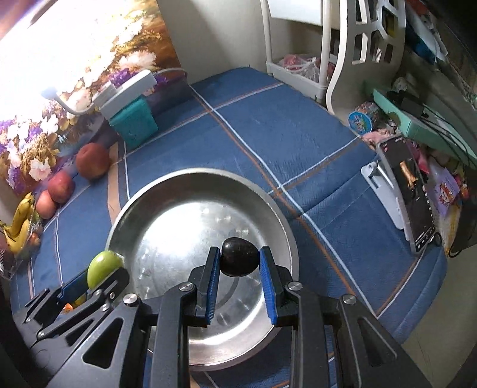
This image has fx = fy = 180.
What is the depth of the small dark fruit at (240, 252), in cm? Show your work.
Physical size ≈ 2.7 cm
Edge pixels: (237, 277), (242, 238)
Size in pixels = √((242 − 237)² + (277 − 238)²) = 39 px
Distance = focal length × physical size ÷ size in pixels = 180 × 2.7 ÷ 39 = 12.5 cm
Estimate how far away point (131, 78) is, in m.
0.237
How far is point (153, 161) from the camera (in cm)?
28.4
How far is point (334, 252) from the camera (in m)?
0.187
